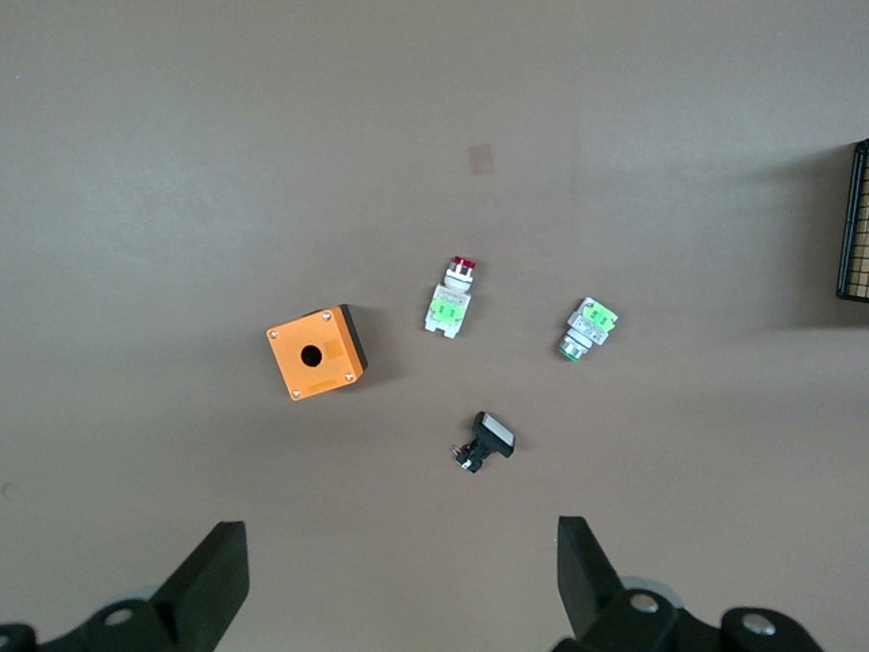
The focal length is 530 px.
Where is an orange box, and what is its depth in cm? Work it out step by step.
Position in the image: (315, 347)
Endpoints: (278, 366), (357, 339)
Size in pixels = √((357 - 278)² + (366 - 339)²) = 83 px
Actual size ≈ 8.3 cm
Distance = focal length × actual size / size in pixels = 530 × 8.3 / 83 = 53.0 cm
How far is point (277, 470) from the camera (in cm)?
61.0
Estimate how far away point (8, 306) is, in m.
0.597
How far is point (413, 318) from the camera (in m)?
0.573
